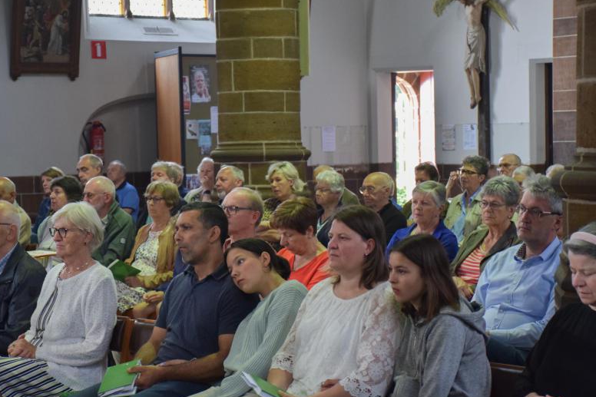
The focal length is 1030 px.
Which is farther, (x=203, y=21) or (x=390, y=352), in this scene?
(x=203, y=21)

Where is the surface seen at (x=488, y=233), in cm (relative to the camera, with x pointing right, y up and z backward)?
(106, -20, -574)

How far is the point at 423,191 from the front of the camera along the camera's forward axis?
631 centimetres

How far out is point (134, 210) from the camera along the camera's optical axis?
9668mm

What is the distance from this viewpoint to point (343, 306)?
13.3 feet

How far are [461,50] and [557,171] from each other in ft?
34.8

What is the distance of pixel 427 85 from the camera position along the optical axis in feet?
51.8

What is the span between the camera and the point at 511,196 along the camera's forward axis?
18.1 feet

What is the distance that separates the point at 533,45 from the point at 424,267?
10605 millimetres

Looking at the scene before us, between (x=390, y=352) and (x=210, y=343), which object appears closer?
(x=390, y=352)

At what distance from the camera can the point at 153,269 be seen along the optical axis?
6855 mm

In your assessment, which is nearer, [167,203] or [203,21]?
[167,203]

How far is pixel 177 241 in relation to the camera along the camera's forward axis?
4.78 metres

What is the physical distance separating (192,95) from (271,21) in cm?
492

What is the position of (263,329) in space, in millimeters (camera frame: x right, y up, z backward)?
(-148, -552, -4361)

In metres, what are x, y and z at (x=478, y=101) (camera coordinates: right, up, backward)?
(2.51, 1.34, -14.34)

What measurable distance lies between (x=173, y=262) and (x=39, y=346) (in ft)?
6.52

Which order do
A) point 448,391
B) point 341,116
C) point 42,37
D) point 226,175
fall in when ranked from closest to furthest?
point 448,391 → point 226,175 → point 42,37 → point 341,116

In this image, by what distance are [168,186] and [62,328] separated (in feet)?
7.74

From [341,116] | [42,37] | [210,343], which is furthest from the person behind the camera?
[341,116]

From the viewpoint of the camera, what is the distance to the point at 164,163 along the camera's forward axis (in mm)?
10038

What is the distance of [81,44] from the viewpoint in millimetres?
14015

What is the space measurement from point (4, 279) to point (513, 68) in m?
9.99
